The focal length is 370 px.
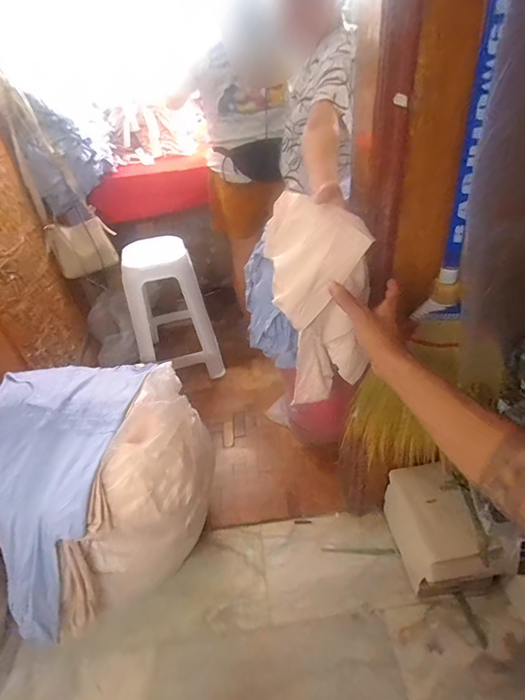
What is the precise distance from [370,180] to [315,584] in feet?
3.477

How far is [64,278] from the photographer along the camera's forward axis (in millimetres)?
1617

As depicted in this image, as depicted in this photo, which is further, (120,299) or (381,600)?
(120,299)

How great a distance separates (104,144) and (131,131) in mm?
149

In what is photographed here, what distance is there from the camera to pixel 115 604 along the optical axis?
1.067 meters

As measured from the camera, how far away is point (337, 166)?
33.09 inches

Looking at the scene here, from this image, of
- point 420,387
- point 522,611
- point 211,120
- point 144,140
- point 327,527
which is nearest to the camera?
point 420,387

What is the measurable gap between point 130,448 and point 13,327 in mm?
629

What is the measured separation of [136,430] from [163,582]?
52.2 centimetres

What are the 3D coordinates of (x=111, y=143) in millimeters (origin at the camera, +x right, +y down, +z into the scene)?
(-711, -967, 1741)

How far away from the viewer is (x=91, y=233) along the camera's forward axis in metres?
1.604

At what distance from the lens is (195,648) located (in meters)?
0.963

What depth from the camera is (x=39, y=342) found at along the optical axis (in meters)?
1.311

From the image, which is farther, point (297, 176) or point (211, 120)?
point (211, 120)

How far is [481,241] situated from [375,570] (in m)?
0.935

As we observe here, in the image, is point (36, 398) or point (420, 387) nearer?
point (420, 387)

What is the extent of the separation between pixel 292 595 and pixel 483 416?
89.9 centimetres

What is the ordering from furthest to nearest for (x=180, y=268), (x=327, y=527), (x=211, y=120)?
1. (x=180, y=268)
2. (x=211, y=120)
3. (x=327, y=527)

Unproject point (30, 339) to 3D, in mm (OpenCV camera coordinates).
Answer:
(-779, -35, 1247)

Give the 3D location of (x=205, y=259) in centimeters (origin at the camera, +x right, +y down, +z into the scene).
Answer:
(-36.3, -57.4, 236.2)

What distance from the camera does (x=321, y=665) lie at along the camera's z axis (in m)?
0.915

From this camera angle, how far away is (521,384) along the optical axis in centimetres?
73.7

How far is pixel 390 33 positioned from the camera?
48.8 centimetres
